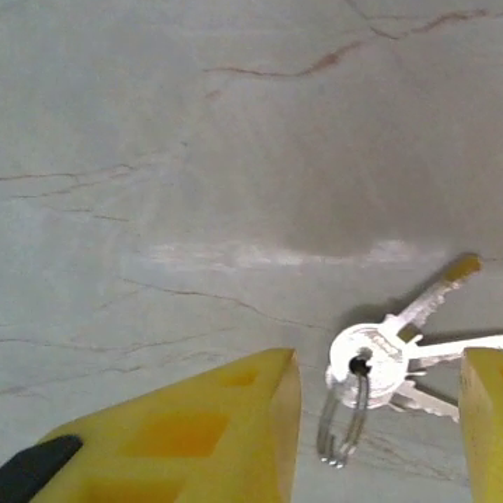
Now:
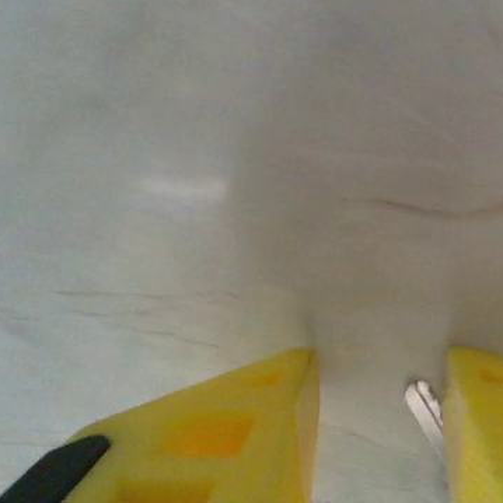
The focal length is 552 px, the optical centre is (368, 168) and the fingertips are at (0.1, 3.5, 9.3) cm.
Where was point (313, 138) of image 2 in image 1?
[176, 20]
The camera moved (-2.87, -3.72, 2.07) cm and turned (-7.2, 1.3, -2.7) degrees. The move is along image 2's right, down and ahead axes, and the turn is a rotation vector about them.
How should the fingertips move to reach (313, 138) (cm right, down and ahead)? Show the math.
In image 1: (176, 20)
Lens distortion: small
With the camera's turn undone = (176, 20) rotated by (7.2, -1.3, 2.7) degrees = (162, -69)
Parallax in y = -69 - 138 = -207 px
Pixels from centre = -69 - 168 = -237 px
Depth = (focal length * move down - pixels from centre * move ahead) / parallax = (552 * (-3.72) - (-237) * 2.07) / (-207) = (-2053.44 - (-490.59)) / (-207) = -1562.85 / (-207) = 7.5 cm
Right of the camera = (x - centre x) * depth / focal length = (313 - 368) * 7.5 / 552 = -0.7 cm
Down from the camera = (y - centre y) * depth / focal length = (138 - 168) * 7.5 / 552 = -0.4 cm
Offset = (right, down, depth) - fingertips = (-0.7, -0.4, 7.5) - (0.1, 3.5, 9.3) = (-0.8, -3.9, -1.8) cm
If I closed now, would that point be between the fingertips? no
